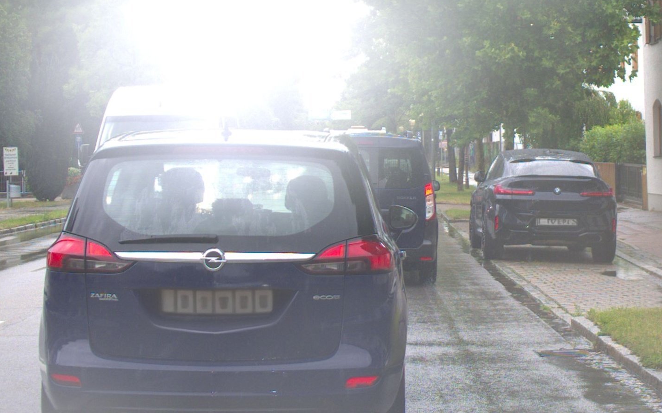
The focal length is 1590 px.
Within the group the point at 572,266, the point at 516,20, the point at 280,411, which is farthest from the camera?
the point at 516,20

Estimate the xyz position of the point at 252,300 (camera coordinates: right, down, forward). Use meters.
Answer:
(-0.35, 0.42, 7.21)

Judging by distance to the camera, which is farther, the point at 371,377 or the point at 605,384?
the point at 605,384

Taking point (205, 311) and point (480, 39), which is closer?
point (205, 311)

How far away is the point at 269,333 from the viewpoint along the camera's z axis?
710 centimetres

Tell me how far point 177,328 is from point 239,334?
0.92 feet

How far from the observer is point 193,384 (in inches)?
282

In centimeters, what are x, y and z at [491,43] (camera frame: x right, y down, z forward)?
(346, -349, 3433)

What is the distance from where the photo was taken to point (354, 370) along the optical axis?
722cm

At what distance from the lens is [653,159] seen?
161ft

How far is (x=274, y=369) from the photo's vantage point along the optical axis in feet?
23.6

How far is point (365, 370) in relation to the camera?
23.7ft

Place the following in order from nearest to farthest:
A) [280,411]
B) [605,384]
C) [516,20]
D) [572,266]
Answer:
[280,411], [605,384], [572,266], [516,20]

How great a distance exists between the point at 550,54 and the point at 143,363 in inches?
1091

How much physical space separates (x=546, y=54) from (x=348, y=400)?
27568mm

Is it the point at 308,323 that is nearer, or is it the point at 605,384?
the point at 308,323

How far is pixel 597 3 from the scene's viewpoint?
112ft

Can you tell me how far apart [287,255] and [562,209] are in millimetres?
15476

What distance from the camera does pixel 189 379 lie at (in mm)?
7133

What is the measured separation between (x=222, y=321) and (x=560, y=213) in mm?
15583

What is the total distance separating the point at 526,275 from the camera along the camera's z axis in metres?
20.4

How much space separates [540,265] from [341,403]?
1542 centimetres

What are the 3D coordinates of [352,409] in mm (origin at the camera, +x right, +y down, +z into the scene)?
(98, 904, 7166)
